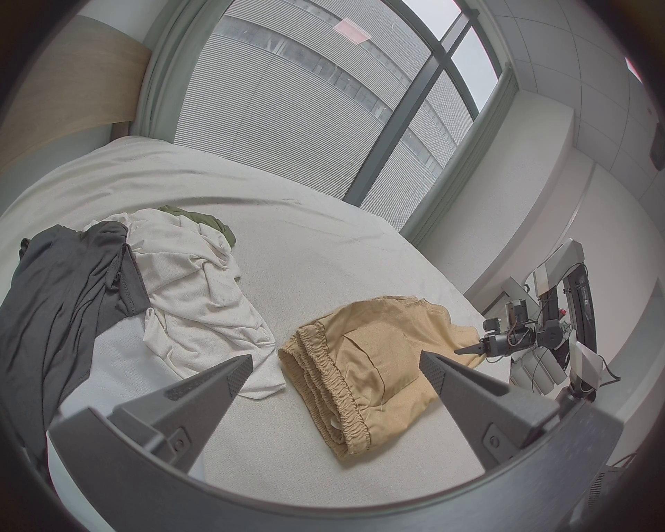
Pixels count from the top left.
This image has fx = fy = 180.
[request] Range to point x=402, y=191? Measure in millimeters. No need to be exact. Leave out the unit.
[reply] 1548
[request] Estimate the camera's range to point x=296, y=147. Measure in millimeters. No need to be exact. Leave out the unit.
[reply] 1050
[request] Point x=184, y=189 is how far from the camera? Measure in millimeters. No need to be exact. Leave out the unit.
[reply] 366
